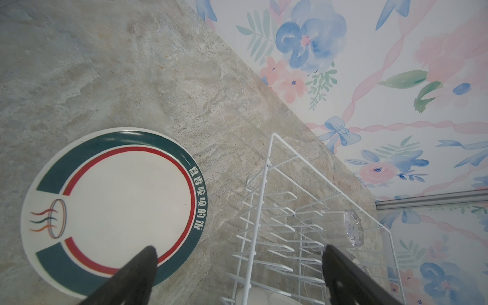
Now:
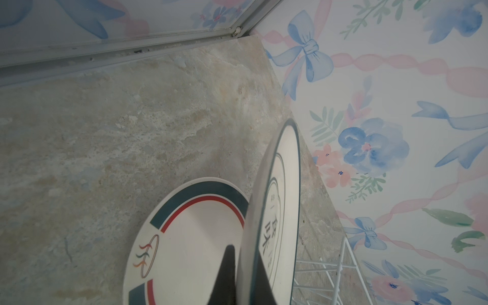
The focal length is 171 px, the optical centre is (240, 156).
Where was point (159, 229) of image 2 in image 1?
[60, 194]
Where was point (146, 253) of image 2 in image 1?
[50, 217]
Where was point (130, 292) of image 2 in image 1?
[37, 253]
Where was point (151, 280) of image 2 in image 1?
[70, 237]
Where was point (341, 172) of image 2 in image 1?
[293, 82]
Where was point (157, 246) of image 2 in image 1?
[65, 209]
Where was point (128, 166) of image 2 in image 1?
out of view
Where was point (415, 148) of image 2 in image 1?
[351, 17]
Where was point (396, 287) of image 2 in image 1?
[380, 169]
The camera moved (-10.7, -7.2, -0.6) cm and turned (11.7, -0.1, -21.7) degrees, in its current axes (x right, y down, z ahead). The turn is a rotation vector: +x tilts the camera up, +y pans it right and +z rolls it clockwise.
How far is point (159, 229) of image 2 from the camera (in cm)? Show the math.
Match in image 1: (60, 194)
Lens distortion: small
With the camera's turn undone = (60, 194) rotated by (-11.7, 0.1, 21.7) degrees = (48, 158)
Disparity in x = 48 − 159 = -111 px
Pixels from centre = 48 − 240 = -192 px
Depth = (focal length × move right − pixels from centre × move ahead) ÷ disparity = (171 × (-10.7) − (-192) × (-0.6)) ÷ (-111) = (-1829.7 − 115.2) ÷ (-111) = -1944.9 ÷ (-111) = 17.5 cm
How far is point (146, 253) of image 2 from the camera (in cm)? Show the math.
Match in image 1: (50, 217)
Lens distortion: small, but non-square pixels can throw off triangulation
Depth by eye ≈ 16.5 cm
